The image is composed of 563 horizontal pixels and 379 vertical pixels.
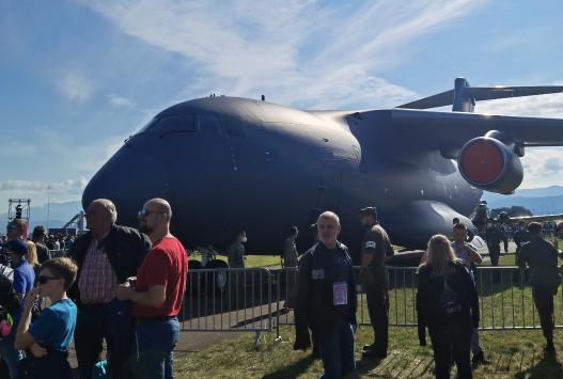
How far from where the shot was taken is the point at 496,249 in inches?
746

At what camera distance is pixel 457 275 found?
18.2 ft

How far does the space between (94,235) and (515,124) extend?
12.9 m

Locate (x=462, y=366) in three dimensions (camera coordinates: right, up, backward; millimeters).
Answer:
(1766, -1724, -5555)

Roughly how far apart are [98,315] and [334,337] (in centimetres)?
192

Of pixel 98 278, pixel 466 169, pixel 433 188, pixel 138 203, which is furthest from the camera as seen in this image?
pixel 433 188

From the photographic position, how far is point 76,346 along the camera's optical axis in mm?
4921

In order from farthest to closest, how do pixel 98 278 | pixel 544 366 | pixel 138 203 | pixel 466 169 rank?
1. pixel 466 169
2. pixel 138 203
3. pixel 544 366
4. pixel 98 278

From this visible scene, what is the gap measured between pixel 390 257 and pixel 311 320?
428cm

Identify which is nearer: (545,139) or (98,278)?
(98,278)

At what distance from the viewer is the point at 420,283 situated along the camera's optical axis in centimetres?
575

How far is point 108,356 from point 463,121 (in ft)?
41.3

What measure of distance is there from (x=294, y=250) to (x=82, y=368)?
8.51 meters

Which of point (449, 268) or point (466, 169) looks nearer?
point (449, 268)

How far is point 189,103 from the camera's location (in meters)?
12.8

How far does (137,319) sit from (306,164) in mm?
8935

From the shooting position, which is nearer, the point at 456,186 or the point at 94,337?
the point at 94,337

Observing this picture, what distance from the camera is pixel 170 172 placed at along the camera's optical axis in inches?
455

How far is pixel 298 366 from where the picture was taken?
301 inches

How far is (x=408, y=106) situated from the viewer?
29885 millimetres

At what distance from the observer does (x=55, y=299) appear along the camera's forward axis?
4360 millimetres

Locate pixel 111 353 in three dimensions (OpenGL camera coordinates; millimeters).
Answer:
(-1258, -1235, -4745)

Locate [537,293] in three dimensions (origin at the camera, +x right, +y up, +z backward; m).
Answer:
(3.58, -1.46, -7.73)
